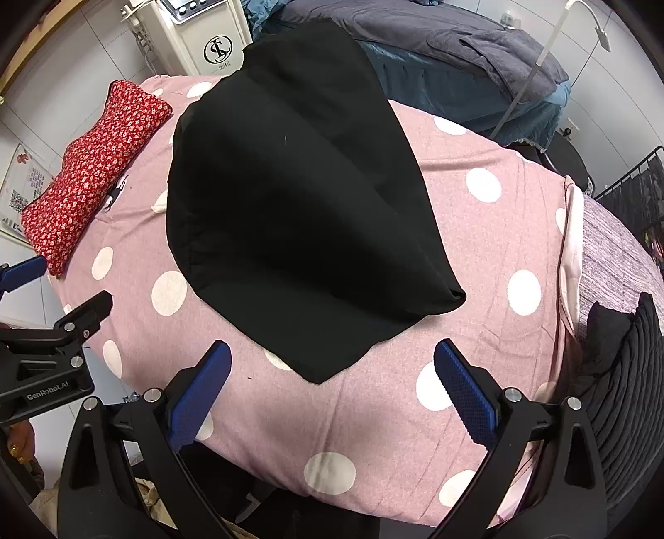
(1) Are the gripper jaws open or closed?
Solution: They are open.
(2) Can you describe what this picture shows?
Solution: Two robot grippers reach toward a black cloth lying on a pink cover with pale spots, with a red patterned cushion to the left and a bed-like surface with grey and blue fabric behind.
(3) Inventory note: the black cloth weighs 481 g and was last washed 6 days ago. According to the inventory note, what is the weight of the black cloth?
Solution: The black cloth weighs 481 g.
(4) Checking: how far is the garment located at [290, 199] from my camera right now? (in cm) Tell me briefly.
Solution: From where the picture was taken, the garment located at [290, 199] is about 17.7 centimeters away.
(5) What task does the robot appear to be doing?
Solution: It appears to be handling or folding a piece of fabric laid out on a flat surface.
